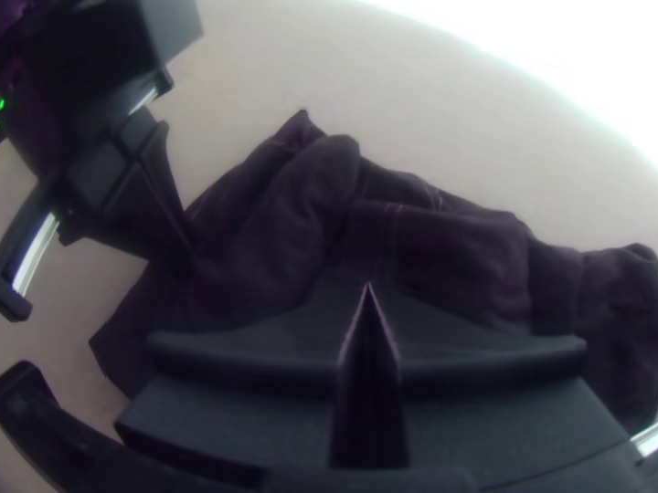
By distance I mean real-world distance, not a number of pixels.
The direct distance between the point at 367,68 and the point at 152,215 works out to 217 mm.
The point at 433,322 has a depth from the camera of 62 mm.
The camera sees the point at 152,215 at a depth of 129 mm.
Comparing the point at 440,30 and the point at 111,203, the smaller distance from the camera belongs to the point at 111,203.
